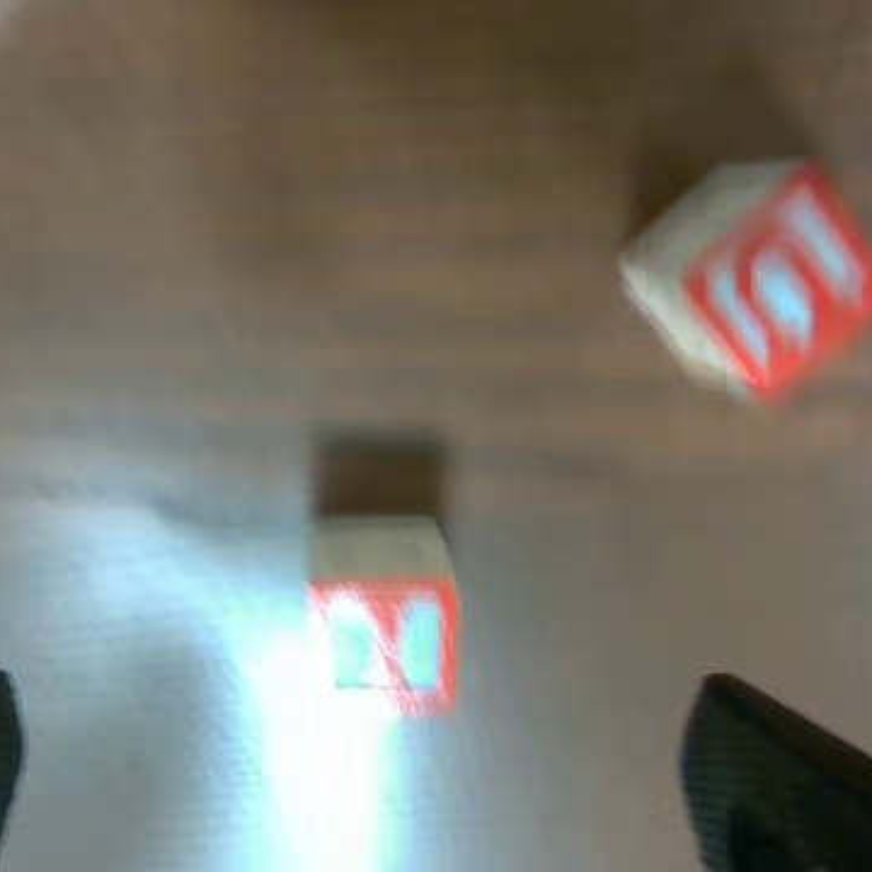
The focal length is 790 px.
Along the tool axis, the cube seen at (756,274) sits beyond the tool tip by 6.8 centimetres.
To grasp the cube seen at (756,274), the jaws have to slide right.
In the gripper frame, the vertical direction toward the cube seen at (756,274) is up.
